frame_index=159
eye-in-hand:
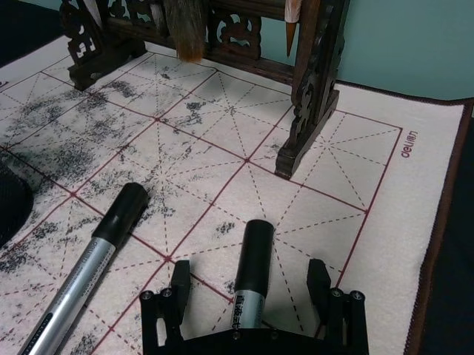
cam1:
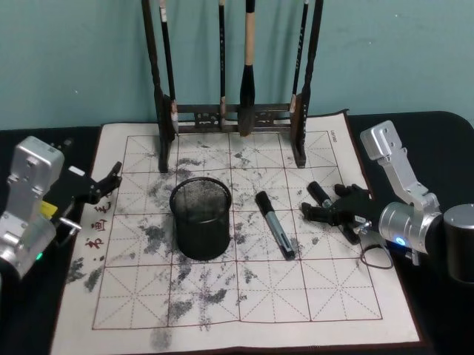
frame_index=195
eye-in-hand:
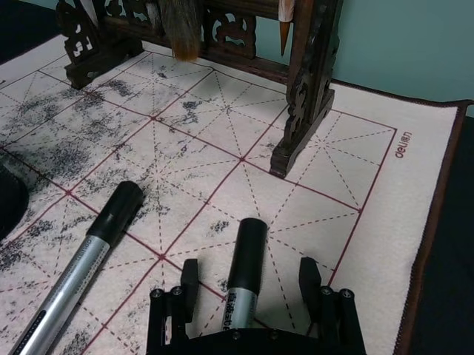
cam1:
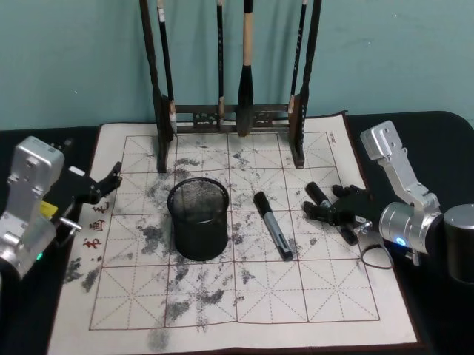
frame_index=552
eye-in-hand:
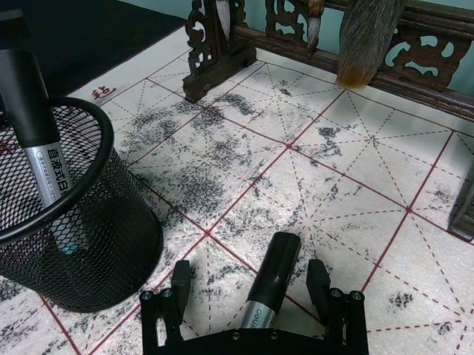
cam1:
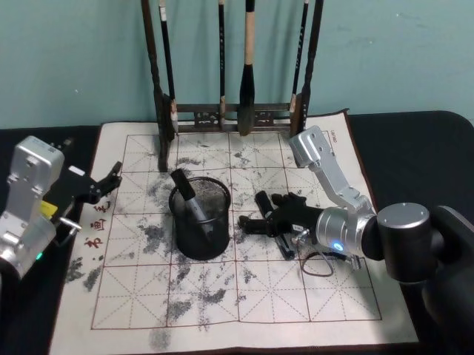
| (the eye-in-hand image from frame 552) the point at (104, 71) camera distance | 34.4 centimetres |
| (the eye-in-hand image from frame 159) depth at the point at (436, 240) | 18.3 centimetres |
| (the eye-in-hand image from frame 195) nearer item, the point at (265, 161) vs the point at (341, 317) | the point at (341, 317) |
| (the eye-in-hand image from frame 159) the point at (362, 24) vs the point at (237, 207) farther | the point at (362, 24) |
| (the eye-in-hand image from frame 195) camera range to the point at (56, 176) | 23.9 centimetres |
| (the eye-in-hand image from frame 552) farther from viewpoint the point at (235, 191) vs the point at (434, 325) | the point at (235, 191) |
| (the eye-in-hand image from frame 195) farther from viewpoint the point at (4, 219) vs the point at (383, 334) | the point at (4, 219) |
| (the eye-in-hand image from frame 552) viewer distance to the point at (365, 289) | 17.1 centimetres |
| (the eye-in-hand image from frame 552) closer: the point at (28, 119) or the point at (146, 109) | the point at (28, 119) |
